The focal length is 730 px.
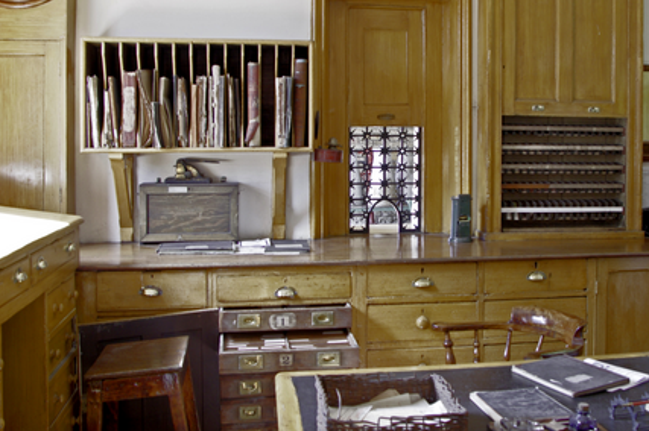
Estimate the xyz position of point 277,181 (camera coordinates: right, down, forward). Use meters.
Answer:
(-0.27, -0.20, 4.28)

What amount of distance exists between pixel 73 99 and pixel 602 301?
10.4ft

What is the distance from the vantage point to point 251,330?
12.1 feet

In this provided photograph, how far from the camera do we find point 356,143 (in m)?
4.59

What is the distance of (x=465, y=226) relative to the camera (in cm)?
433

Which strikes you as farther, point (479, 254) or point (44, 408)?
point (479, 254)

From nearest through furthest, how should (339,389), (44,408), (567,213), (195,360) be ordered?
(339,389) → (44,408) → (195,360) → (567,213)

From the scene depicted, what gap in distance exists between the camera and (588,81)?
440 centimetres

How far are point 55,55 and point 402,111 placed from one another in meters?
2.04

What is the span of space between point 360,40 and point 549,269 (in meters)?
1.83

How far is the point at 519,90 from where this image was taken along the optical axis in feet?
14.3

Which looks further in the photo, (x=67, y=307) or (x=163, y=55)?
(x=163, y=55)

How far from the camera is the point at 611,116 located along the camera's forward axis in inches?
174

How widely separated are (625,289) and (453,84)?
5.28 feet

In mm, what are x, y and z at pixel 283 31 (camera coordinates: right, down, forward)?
(-244, -1108, 4331)

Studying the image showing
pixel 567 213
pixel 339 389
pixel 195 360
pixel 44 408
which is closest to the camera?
pixel 339 389

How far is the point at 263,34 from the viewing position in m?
4.32

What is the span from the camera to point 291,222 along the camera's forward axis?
447 cm

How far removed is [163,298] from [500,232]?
204cm

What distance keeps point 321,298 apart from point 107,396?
1207mm

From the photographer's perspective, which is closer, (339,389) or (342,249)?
(339,389)

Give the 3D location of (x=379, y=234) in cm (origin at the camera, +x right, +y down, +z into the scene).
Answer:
(35, 12, 464)

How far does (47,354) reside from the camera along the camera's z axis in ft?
10.1
